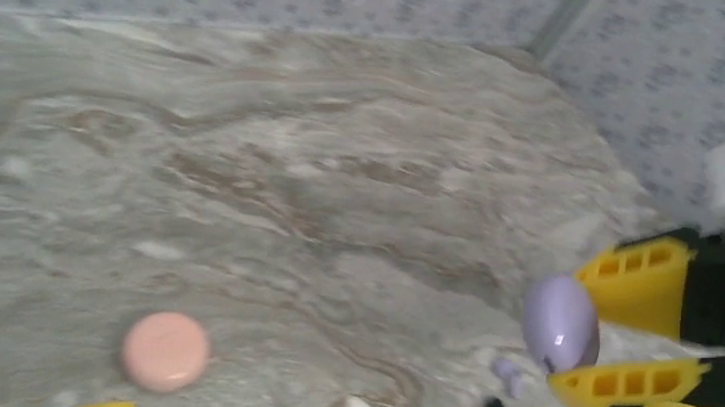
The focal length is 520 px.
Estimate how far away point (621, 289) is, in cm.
24.8
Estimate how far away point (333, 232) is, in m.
0.449
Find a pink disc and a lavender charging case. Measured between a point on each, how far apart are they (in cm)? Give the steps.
Pink disc: at (166, 350), depth ≈ 31.2 cm
Lavender charging case: at (560, 322), depth ≈ 22.7 cm
Offset across the image ≈ 20.9 cm
Depth offset = 31.2 - 22.7 = 8.5 cm
Distance = √(offset across the image² + depth offset²) = √(20.9² + 8.5²) = 22.6 cm
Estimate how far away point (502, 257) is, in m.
0.527
